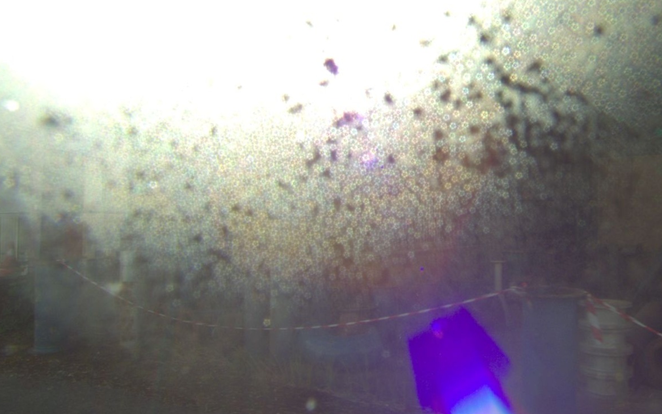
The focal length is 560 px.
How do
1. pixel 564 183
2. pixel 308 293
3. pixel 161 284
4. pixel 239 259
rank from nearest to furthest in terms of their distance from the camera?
pixel 308 293, pixel 161 284, pixel 239 259, pixel 564 183

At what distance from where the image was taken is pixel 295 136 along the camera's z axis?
2055 cm

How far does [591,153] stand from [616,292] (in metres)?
8.15

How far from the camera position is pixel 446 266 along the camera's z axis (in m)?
8.27

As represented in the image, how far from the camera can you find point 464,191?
19509 mm

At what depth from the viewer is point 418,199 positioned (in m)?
18.0

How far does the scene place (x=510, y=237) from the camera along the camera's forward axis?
550 inches

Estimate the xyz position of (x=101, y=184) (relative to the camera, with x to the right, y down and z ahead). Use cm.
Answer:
(-422, -40, 1093)

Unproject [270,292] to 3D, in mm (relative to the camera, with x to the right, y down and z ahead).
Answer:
(-641, 882, 6139)

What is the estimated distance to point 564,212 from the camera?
17399 mm

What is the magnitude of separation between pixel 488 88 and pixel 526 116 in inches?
110

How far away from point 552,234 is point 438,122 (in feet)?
15.6

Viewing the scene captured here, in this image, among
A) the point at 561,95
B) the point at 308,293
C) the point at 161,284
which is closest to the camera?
the point at 308,293

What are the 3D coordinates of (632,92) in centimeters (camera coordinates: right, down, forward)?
(734, -267, 1282)

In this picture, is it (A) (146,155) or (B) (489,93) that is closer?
(A) (146,155)

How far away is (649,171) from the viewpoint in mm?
10225

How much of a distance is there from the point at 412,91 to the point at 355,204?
3.43m

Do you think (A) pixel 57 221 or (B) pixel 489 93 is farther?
(B) pixel 489 93

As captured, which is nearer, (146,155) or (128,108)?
(146,155)

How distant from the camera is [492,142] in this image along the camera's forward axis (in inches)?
742

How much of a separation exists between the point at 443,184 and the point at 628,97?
7.86 meters

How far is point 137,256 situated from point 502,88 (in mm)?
9912

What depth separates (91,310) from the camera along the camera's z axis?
8.09 metres
